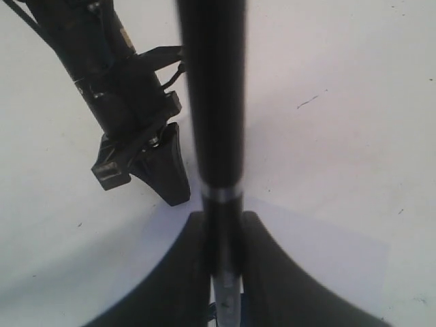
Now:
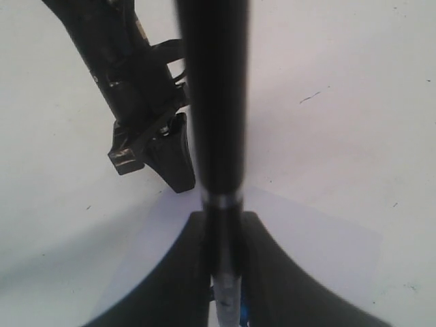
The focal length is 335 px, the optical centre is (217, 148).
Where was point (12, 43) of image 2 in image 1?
[5, 58]
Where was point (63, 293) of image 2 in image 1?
[53, 315]
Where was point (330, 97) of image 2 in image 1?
[328, 101]
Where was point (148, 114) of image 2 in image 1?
[137, 125]
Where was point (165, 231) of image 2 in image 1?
[159, 246]
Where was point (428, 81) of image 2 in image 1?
[430, 80]
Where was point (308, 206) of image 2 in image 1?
[308, 216]
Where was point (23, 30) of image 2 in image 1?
[16, 45]
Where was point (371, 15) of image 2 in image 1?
[368, 15]
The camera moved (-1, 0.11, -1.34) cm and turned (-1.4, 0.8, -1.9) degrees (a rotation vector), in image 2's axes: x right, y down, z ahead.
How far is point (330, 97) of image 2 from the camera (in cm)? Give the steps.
Match in image 1: (328, 101)
Lens distortion: small
With the camera's turn undone = (328, 101) rotated by (1.4, -0.8, 1.9) degrees = (325, 96)
Disparity in x = 325 − 330 = -5 px, too small to triangulate
Depth ≈ 38.8 cm
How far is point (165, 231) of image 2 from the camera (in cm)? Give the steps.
Match in image 1: (159, 246)
Lens distortion: small
With the camera's turn undone = (159, 246) rotated by (1.4, -0.8, 1.9) degrees = (152, 235)
Disparity in x = 152 − 165 = -13 px
Pixels from centre = 152 − 217 = -65 px
Depth = (focal length × move right − pixels from centre × move ahead) ÷ disparity = (335 × (-1) − (-65) × (-1.34)) ÷ (-13) = (-335 − 87.1) ÷ (-13) = -422.1 ÷ (-13) = 32.5 cm
